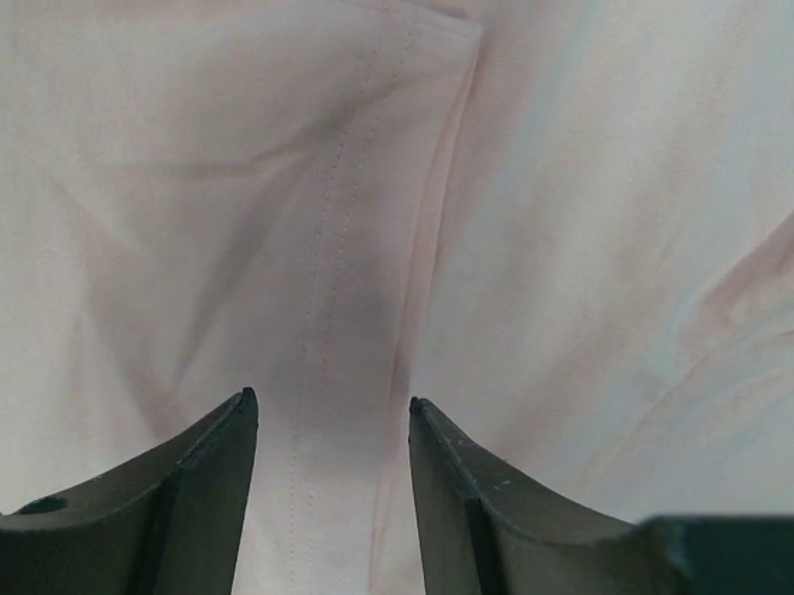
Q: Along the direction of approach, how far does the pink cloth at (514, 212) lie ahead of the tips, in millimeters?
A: roughly 47 mm
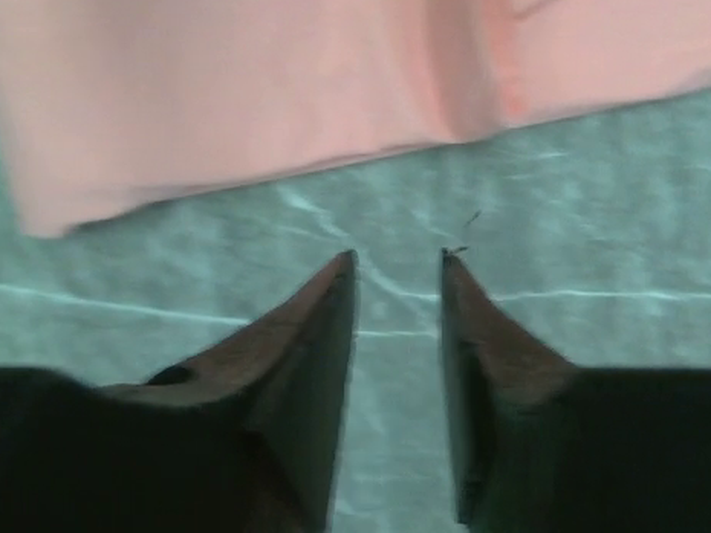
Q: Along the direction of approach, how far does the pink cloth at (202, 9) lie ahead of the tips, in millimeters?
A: roughly 121 mm
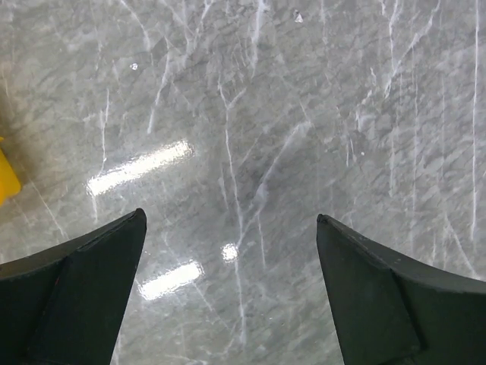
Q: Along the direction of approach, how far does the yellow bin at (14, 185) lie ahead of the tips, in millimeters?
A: roughly 88 mm
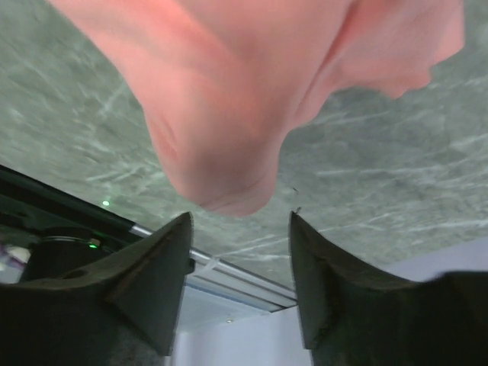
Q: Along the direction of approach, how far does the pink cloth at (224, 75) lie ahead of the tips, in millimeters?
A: roughly 15 mm
